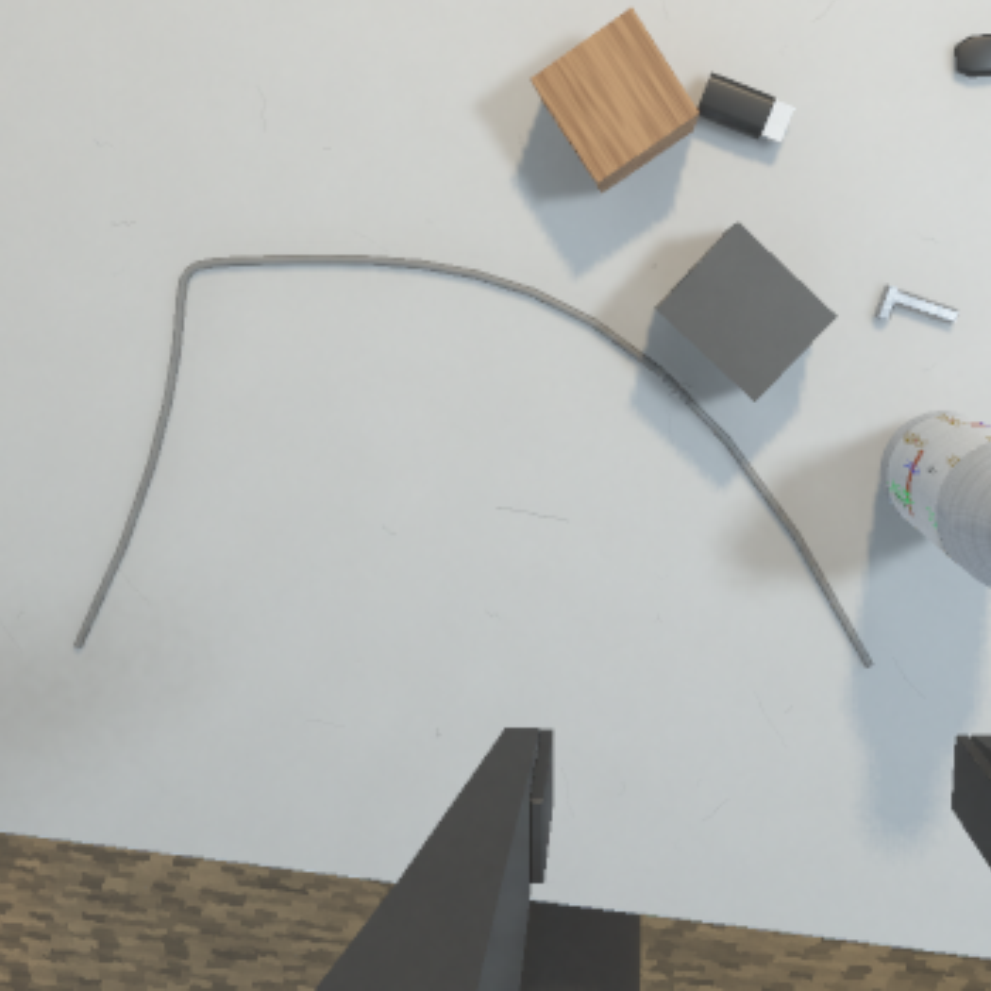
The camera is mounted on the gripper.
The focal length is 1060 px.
With respect to the gripper tips, the lateral displacement of the block near (615, 100) is 19 millimeters left.
From the hand camera's perspective, the surface at (590, 29) is offset from the gripper centerline by 184 millimeters up.
The arm's lateral step to align the jaws with the hex key is 113 millimeters right.
For the arm to point straight at the plug near (743, 109), its up/down shift in the gripper's own frame is 147 millimeters up.
Relative to my fingers, the surface at (278, 788) is on my left.
To point right at the block near (746, 312), the image-frame shift for the gripper is up.
Only counting the approach direction, the block near (746, 312) is forward of the fingertip plane by 286 millimeters.
The side of the gripper that the surface at (590, 29) is on is the left.
